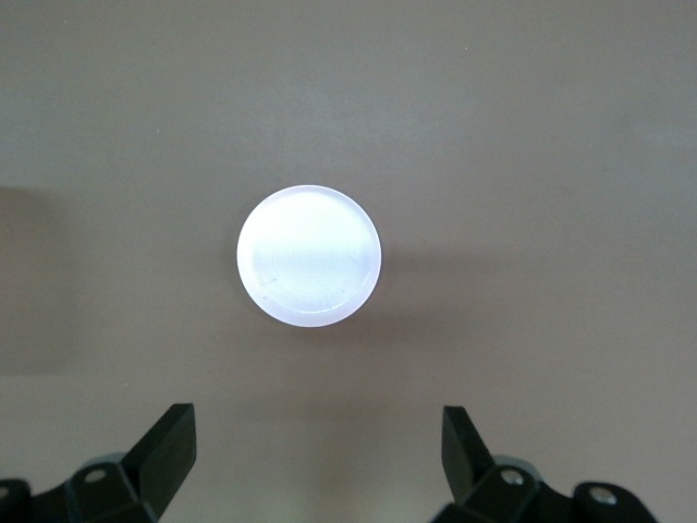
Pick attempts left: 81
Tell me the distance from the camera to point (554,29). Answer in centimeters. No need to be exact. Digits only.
51
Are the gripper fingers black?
Yes, they're black.
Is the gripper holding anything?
No, it's empty.
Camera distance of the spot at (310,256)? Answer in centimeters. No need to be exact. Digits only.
55
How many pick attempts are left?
81 pick attempts
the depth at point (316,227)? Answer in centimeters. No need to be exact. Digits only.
54
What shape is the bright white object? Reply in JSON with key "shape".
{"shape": "circle"}
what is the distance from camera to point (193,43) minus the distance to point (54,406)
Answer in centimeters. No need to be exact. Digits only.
-8
